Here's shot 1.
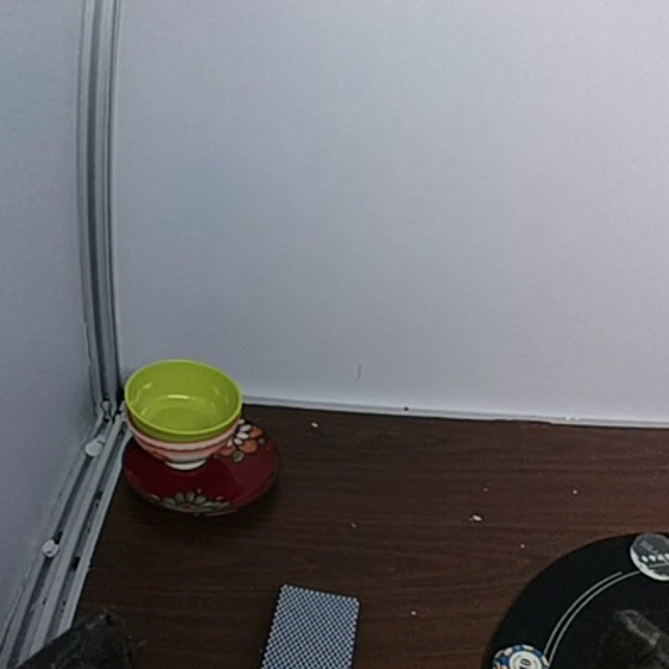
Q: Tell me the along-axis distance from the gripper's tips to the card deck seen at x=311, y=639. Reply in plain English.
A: Still 204 mm.
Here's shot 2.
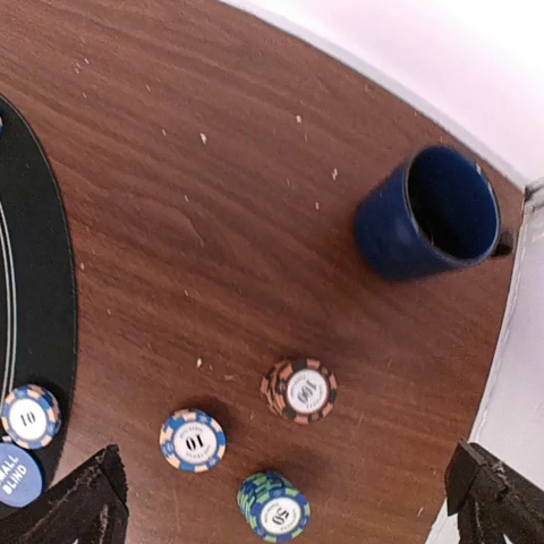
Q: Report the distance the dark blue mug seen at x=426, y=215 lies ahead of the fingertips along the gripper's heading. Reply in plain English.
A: 243 mm forward.
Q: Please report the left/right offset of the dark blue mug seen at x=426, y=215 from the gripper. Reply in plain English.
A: About 120 mm to the right, I think.
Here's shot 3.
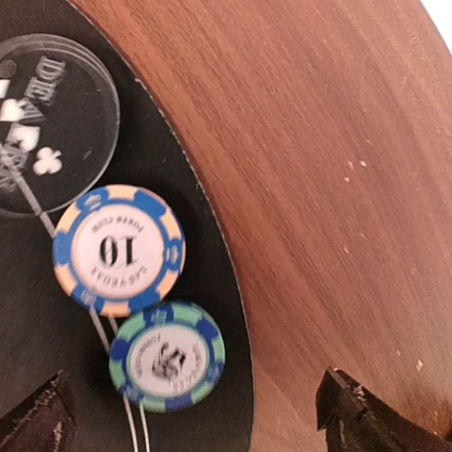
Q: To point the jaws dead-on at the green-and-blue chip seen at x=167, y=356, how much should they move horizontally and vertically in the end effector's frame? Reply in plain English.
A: Move the gripper 11 mm to the left and 7 mm up.
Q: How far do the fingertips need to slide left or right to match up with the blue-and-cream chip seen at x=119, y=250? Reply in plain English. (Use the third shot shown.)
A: Probably 25 mm to the left.
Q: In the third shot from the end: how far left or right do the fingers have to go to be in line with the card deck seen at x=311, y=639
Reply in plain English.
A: Estimate: 37 mm to the left.
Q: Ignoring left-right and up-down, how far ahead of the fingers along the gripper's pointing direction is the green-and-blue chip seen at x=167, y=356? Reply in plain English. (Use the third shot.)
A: 11 mm more.
